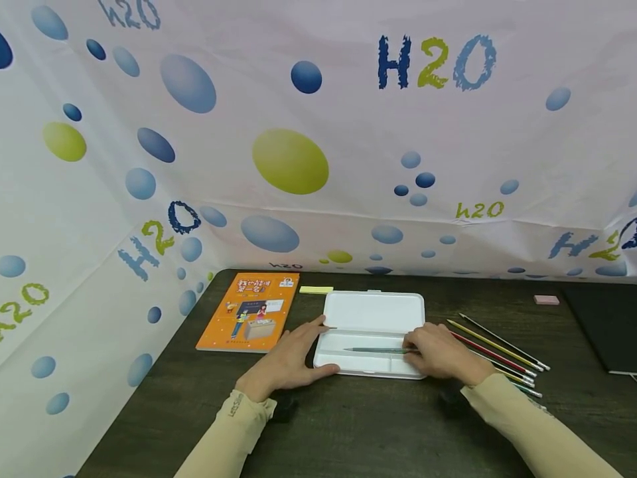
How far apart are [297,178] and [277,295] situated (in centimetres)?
32.6

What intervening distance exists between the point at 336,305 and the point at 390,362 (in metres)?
0.159

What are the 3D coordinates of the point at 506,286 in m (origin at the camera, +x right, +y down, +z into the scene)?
(0.423, 0.119, 0.659)

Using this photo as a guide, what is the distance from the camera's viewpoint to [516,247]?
53.7 cm

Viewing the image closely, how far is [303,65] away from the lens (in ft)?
1.238

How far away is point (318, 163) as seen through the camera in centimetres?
48.1

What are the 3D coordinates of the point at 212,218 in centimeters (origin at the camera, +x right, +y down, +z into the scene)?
(-21.5, -4.7, 67.1)

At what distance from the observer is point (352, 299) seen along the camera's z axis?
2.087 ft

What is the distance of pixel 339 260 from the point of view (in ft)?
2.290

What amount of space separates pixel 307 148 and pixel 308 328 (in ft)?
1.153

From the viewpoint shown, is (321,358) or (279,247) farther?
(279,247)

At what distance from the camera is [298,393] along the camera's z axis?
0.528m

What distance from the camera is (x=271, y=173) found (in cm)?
52.4

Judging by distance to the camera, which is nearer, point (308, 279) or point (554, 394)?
point (554, 394)

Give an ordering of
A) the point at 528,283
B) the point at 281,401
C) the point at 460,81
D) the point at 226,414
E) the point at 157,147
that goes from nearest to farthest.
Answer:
1. the point at 460,81
2. the point at 226,414
3. the point at 281,401
4. the point at 157,147
5. the point at 528,283

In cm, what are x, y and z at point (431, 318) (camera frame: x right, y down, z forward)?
(23.1, 17.9, 61.6)

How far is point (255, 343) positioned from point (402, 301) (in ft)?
0.989

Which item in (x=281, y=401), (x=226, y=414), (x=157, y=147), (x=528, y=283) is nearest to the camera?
(x=226, y=414)

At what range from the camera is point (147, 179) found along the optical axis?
603mm

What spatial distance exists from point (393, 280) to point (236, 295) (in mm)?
362

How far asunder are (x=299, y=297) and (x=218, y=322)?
17.3cm

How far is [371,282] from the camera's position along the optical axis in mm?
732
